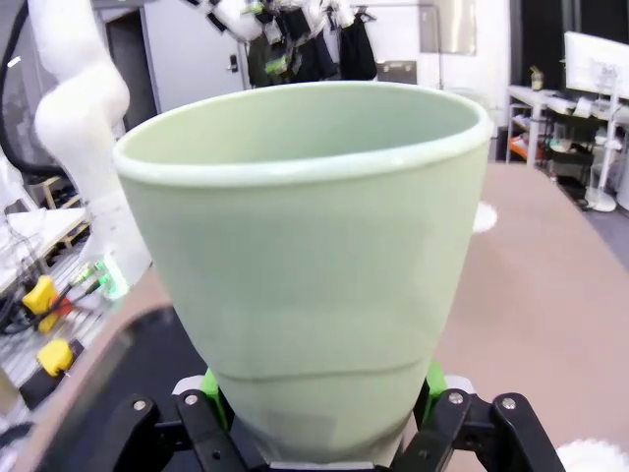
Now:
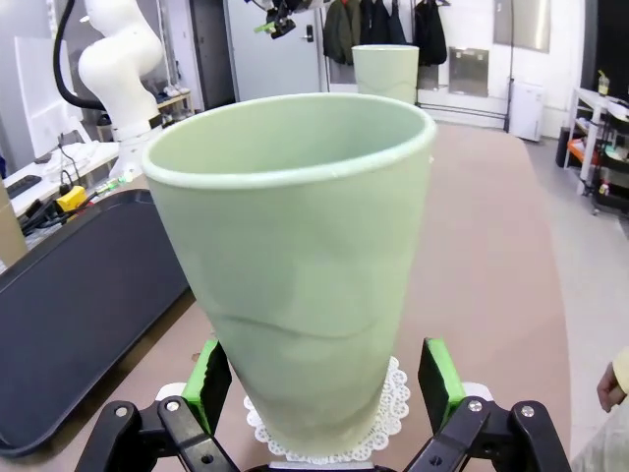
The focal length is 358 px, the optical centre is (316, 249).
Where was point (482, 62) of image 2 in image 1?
[410, 73]
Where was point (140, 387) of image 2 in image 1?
out of view
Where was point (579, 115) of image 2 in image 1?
[515, 113]
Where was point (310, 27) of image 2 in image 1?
[233, 56]
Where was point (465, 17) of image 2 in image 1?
[391, 30]
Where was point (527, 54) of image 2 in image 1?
[455, 59]
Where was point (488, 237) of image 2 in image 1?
[607, 297]
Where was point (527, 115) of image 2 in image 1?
hidden
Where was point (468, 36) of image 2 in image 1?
[394, 49]
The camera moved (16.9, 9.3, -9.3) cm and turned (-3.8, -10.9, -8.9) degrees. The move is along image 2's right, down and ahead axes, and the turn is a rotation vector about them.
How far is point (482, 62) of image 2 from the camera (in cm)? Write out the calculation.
Same point in image 1: (410, 73)
Lens distortion: too large to triangulate
Estimated depth ≈ 295.8 cm
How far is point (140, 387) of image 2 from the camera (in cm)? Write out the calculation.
Same point in image 1: out of view, so can't triangulate
Estimated depth ≈ 20.6 cm
